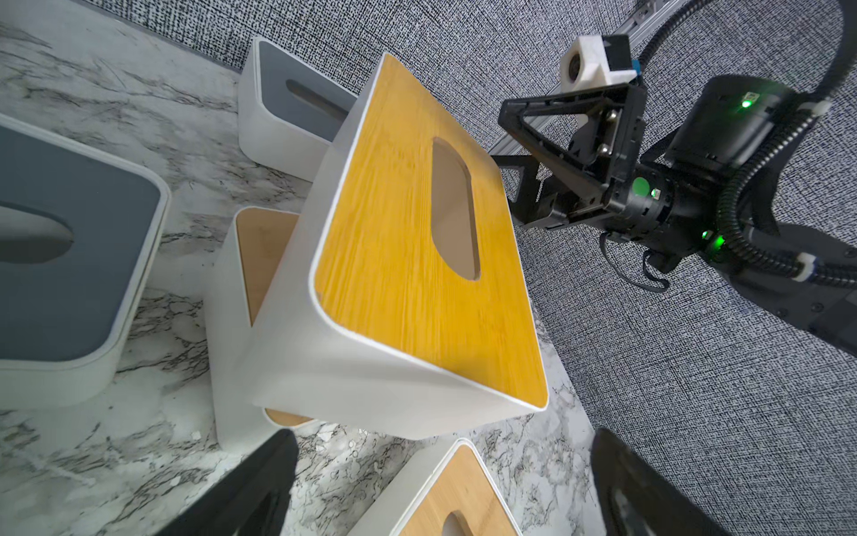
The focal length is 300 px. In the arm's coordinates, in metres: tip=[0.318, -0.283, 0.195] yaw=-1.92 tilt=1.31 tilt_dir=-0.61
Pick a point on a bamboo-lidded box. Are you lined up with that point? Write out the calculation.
Bamboo-lidded box: at (260, 251)
Going straight down, the gripper lands at: (243, 504)
Error right in the image ≈ -0.064 m, after correcting for the viewing angle (in raw pixels, the point is right of the landing spot)
Error up in the image ≈ 0.101 m
Image right, in the arm's axes = (cos(yaw), sin(yaw)) = (cos(-1.92), sin(-1.92)) = (-0.342, -0.940)
Image up, in the arm's axes = (-sin(yaw), cos(yaw)) = (0.940, -0.342)
Move = error right × image right + error up × image up = -0.064 × (-0.342, -0.940) + 0.101 × (0.940, -0.342) = (0.117, 0.026) m
Target = tip + move = (0.318, -0.283) + (0.117, 0.026) = (0.435, -0.257) m
Distance to move = √(0.117² + 0.026²) = 0.120 m
Lined up (within 0.02 m)? 0.120 ≥ 0.02, so no
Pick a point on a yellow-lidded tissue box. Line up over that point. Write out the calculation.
Yellow-lidded tissue box: at (417, 261)
Going straight down, the gripper lands at: (243, 504)
Error right in the image ≈ -0.013 m, after correcting for the viewing angle (in raw pixels, the point is right of the landing spot)
Error up in the image ≈ 0.065 m
Image right, in the arm's axes = (cos(yaw), sin(yaw)) = (cos(-1.92), sin(-1.92)) = (-0.342, -0.940)
Image up, in the arm's axes = (-sin(yaw), cos(yaw)) = (0.940, -0.342)
Move = error right × image right + error up × image up = -0.013 × (-0.342, -0.940) + 0.065 × (0.940, -0.342) = (0.066, -0.010) m
Target = tip + move = (0.318, -0.283) + (0.066, -0.010) = (0.384, -0.293) m
Distance to move = √(0.066² + (-0.010)²) = 0.067 m
Lined up before the move (within 0.02 m)? 0.067 ≥ 0.02, so no
